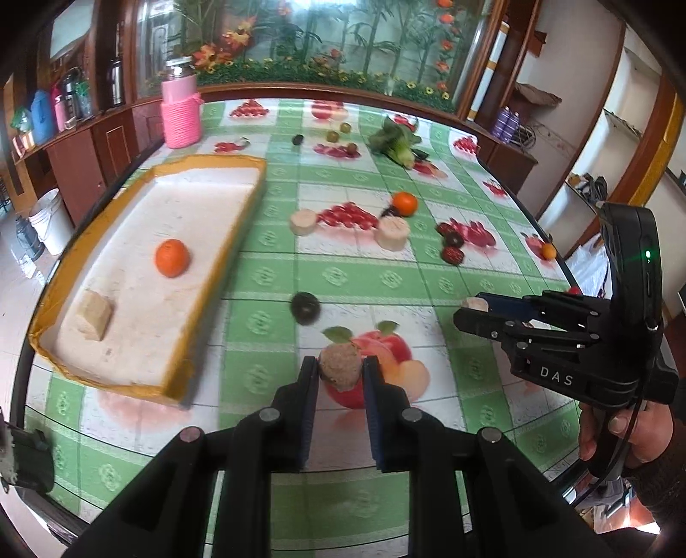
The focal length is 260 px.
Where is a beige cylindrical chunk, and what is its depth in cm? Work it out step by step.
Pixel: (391, 233)
Edges: (377, 227), (407, 238)
Apparent size = sqrt((407 - 377)**2 + (238 - 227)**2) = 32 px
Actual size ~ 3.5 cm
Depth = focal length * actual size / apparent size = 260 * 3.5 / 32 = 28.4 cm
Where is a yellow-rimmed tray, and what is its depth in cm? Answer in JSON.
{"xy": [201, 200], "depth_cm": 28.7}
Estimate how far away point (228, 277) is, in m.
0.230
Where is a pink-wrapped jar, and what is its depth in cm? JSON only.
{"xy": [182, 101], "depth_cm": 30.6}
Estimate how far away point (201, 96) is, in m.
0.837
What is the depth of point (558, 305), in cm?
15.3
